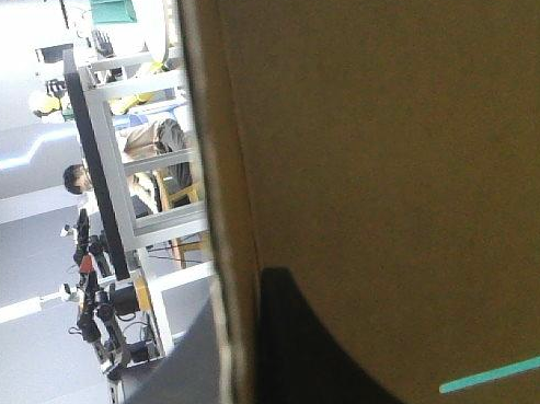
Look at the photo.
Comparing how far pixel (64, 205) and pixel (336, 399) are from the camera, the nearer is pixel (336, 399).
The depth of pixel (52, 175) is 4.99 metres.
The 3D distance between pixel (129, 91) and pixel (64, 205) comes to 3.64 metres.
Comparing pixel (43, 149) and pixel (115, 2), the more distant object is pixel (43, 149).
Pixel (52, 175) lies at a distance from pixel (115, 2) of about 2.86 metres.
